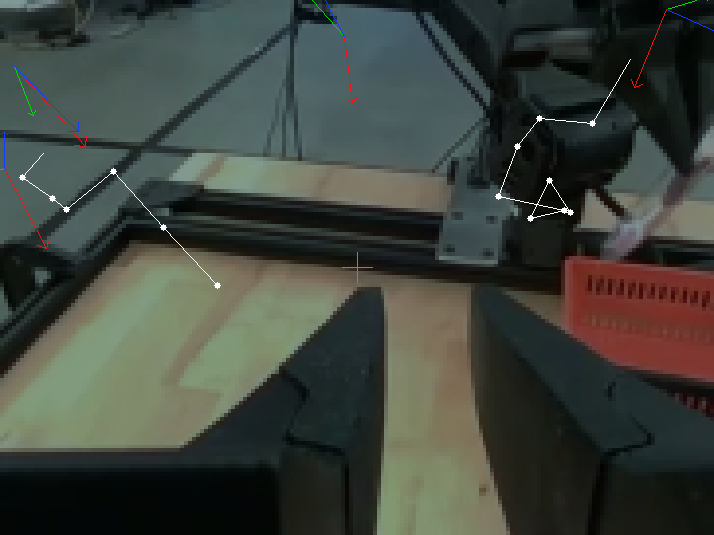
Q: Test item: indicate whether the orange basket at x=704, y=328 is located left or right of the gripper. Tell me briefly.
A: Easy: right.
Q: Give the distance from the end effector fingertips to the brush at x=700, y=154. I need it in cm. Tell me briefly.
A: 27.7 cm in a straight line.
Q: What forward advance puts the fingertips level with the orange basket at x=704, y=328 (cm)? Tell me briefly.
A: Still 30.1 cm.
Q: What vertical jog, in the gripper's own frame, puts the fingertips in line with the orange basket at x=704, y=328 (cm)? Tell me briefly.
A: Around 18.9 cm down, I think.
